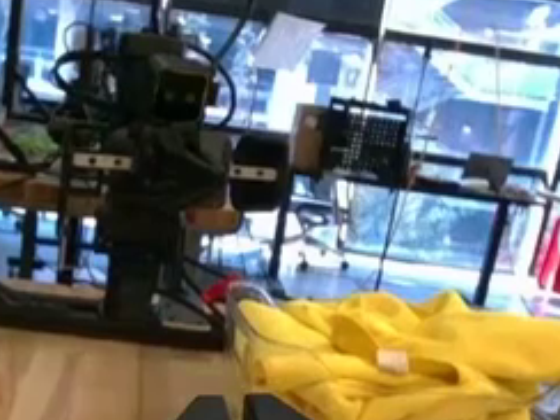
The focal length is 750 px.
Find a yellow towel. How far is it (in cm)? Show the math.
Position in the image: (418, 377)
Endpoints: (252, 358), (528, 404)
Span in the image = √((528 − 252)² + (404 − 358)²) = 280 px
True span ≈ 19.8 cm
Distance from the camera = focal length × true span / span in the image = 750 × 19.8 / 280 = 53.0 cm
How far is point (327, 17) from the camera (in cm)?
459.5
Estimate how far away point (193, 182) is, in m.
0.571
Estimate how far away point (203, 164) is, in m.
0.566
